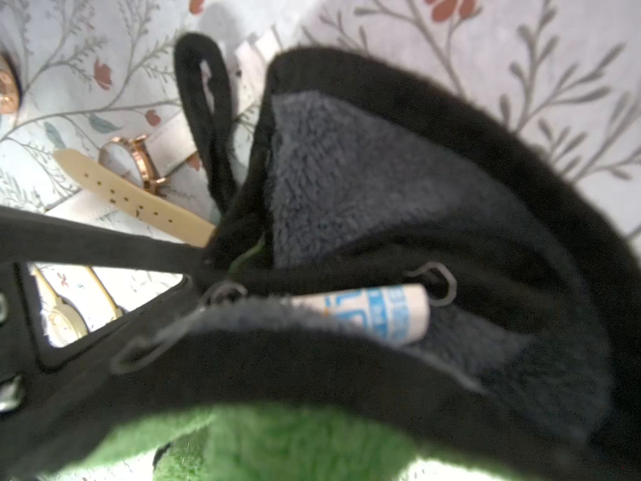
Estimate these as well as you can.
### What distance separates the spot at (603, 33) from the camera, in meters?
0.058 m

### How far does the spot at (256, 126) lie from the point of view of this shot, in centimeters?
9.2 cm

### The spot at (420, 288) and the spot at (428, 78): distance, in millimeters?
52 mm

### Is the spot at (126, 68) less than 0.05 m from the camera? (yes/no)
no

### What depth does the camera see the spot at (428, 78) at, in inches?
2.8 in

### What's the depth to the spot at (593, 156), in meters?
0.065 m

